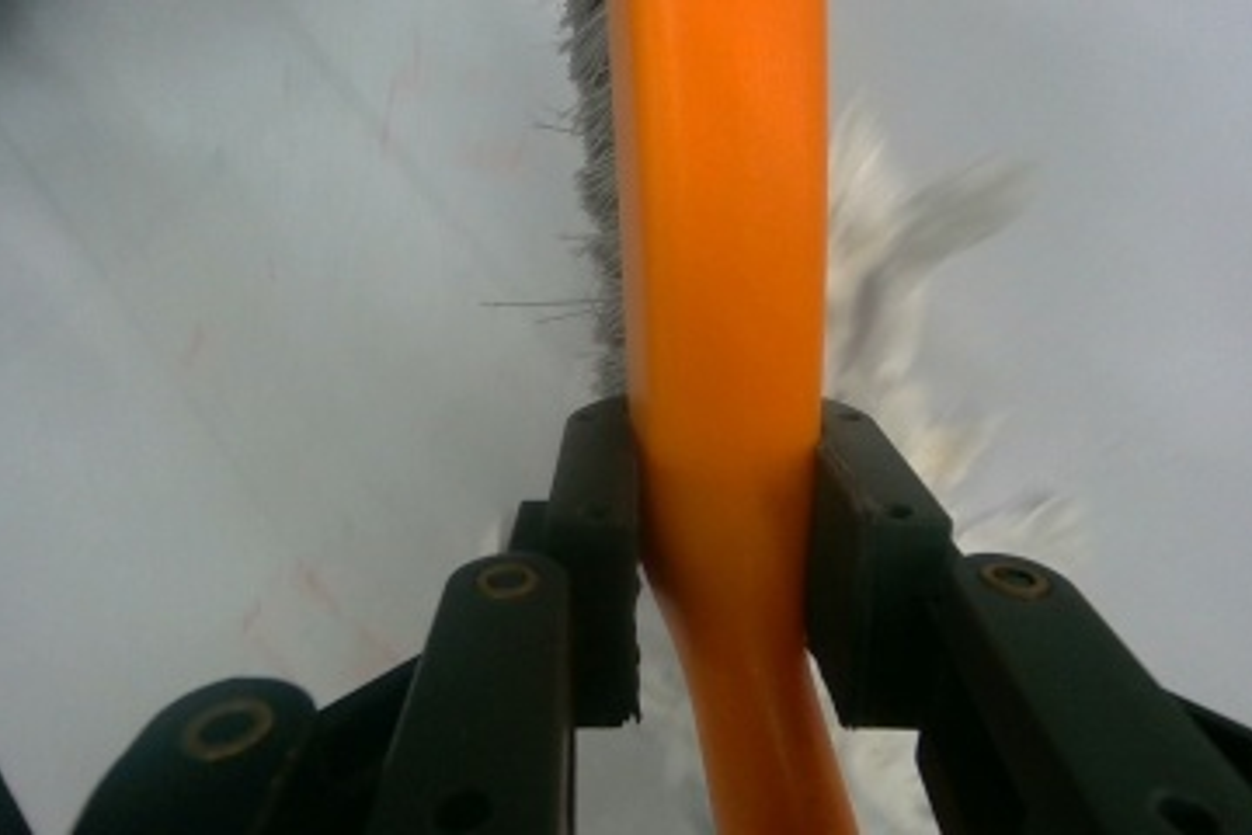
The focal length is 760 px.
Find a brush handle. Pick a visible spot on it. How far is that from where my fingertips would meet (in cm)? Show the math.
Where the fingertips would meet: at (705, 460), depth ~ 11.2 cm
Brush handle: at (714, 60), depth ~ 7.9 cm
Ahead = object depth - fingertip depth = 7.9 - 11.2 = -3.3 cm
Right of the fingertips ~ -0.2 cm
Down from the fingertips ~ -4.4 cm
Straight-line distance = sqrt(ahead**2 + right**2 + down**2) = sqrt((-3.3)**2 + (-0.2)**2 + (-4.4)**2) = 5.5 cm
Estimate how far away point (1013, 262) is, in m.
0.187
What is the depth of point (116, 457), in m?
0.219
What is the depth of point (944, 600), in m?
0.073
